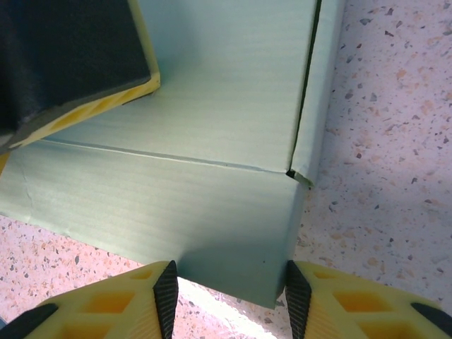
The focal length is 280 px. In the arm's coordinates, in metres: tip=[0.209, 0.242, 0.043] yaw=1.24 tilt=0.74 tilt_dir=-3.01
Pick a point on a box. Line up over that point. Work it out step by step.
Box: pixel (193, 174)
Where the gripper would land: (231, 275)
Error right in the picture ~ -0.013 m
Error up in the picture ~ 0.034 m
Picture right, in the arm's axes = (cos(yaw), sin(yaw)) = (cos(1.24), sin(1.24)) = (0.325, 0.946)
Picture up, in the arm's axes = (-sin(yaw), cos(yaw)) = (-0.946, 0.325)
Move = error right * picture right + error up * picture up = -0.013 * (0.325, 0.946) + 0.034 * (-0.946, 0.325) = (-0.036, -0.001) m
Target = tip + move = (0.209, 0.242) + (-0.036, -0.001) = (0.173, 0.241) m
Distance to move = sqrt((-0.036)**2 + (-0.001)**2) = 0.036 m
Lined up before the move (within 0.02 m)? 0.036 >= 0.02, so no
